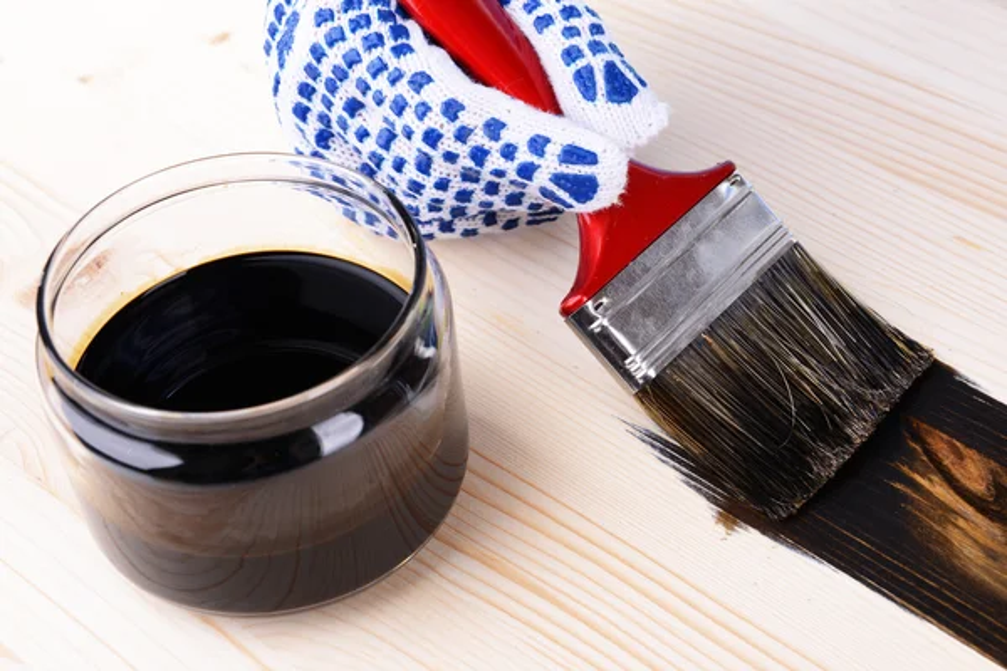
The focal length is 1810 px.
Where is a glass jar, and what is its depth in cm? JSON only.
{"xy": [272, 457], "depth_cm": 36.4}
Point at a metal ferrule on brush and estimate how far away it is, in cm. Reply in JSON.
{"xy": [682, 282], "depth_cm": 43.8}
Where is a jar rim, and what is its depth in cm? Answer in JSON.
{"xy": [240, 415], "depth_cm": 35.4}
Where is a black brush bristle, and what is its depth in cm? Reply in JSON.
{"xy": [784, 386], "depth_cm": 43.7}
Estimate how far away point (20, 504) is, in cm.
43.4
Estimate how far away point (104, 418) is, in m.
0.367
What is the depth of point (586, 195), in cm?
43.2
